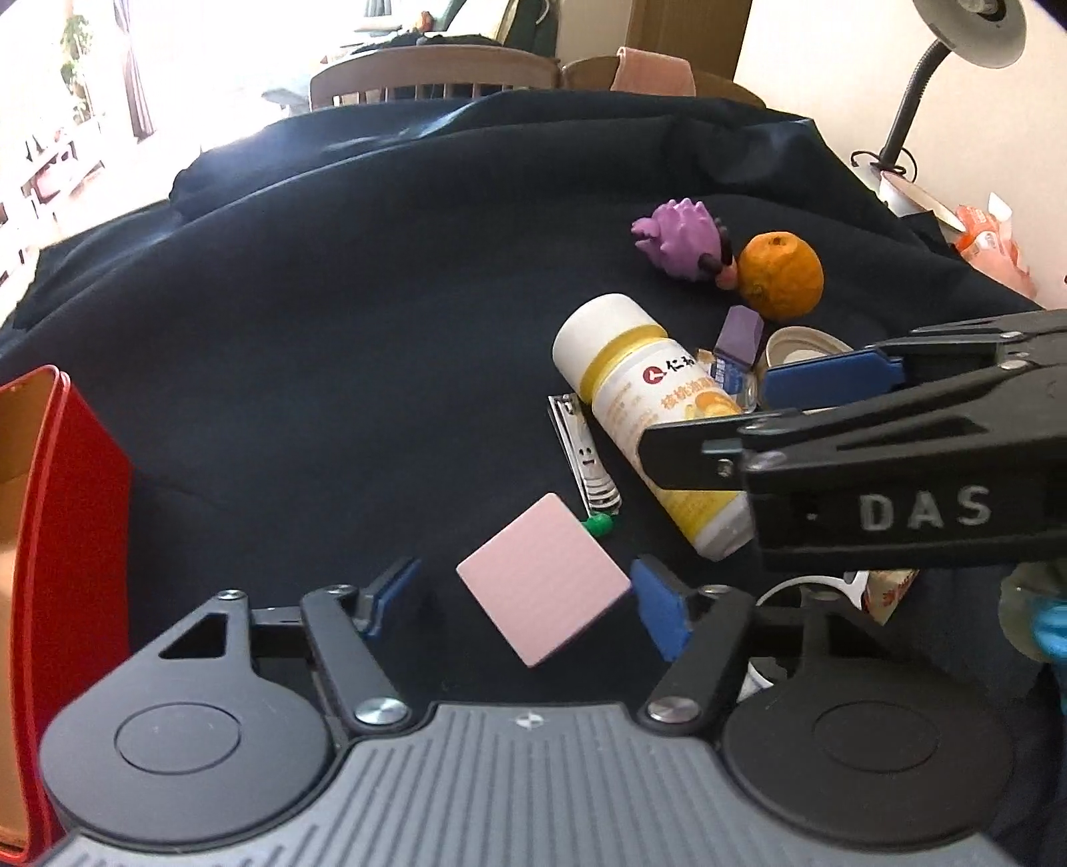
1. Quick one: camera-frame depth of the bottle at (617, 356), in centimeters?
18.3 cm
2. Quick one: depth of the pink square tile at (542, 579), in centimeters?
15.2 cm
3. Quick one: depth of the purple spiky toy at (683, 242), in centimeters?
25.5 cm
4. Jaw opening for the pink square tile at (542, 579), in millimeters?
41 mm
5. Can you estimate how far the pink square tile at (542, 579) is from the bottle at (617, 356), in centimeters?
8.6 cm
